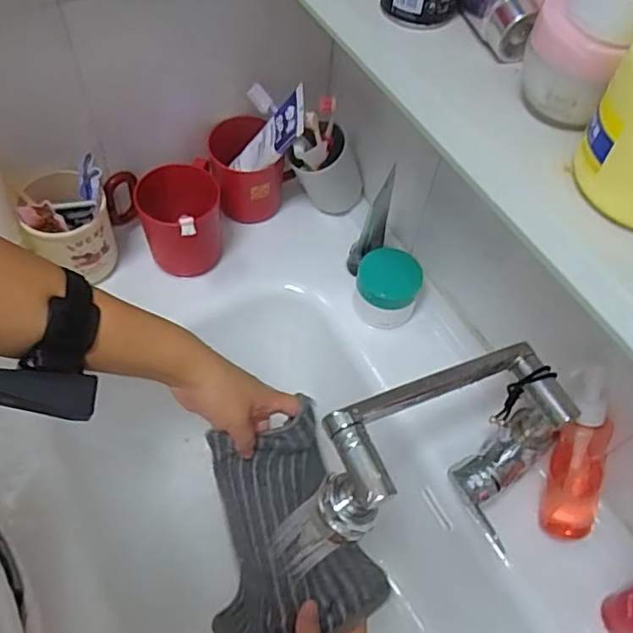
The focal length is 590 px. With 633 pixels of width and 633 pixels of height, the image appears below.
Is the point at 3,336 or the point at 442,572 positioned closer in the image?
the point at 3,336

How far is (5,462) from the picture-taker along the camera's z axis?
0.564 m

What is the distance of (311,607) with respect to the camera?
482mm

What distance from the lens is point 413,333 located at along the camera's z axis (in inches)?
25.37

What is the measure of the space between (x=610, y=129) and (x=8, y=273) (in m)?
0.377

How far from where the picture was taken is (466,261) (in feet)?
2.137

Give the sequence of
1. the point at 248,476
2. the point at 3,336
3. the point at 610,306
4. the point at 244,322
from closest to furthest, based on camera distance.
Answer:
the point at 610,306, the point at 3,336, the point at 248,476, the point at 244,322

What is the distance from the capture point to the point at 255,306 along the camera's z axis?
68.4 cm

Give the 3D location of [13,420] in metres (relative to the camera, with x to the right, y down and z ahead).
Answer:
(-0.303, 0.104, 0.590)

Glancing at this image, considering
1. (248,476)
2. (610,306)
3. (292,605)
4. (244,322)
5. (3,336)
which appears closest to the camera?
(610,306)

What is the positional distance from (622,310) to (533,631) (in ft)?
1.328

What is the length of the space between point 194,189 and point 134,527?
1.155 feet

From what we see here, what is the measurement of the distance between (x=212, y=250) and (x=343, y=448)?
1.078 ft

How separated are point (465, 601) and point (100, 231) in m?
0.526

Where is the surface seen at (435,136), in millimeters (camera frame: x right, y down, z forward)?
(73, -110, 361)

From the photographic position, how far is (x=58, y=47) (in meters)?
0.522

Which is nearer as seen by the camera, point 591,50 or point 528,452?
point 591,50

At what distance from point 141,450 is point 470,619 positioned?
1.246ft

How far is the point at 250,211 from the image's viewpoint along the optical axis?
703 mm

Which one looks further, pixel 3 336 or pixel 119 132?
pixel 119 132

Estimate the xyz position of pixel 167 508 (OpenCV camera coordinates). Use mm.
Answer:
(-155, 200, 613)

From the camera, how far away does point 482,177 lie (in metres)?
0.344

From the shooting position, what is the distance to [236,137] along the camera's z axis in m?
0.676
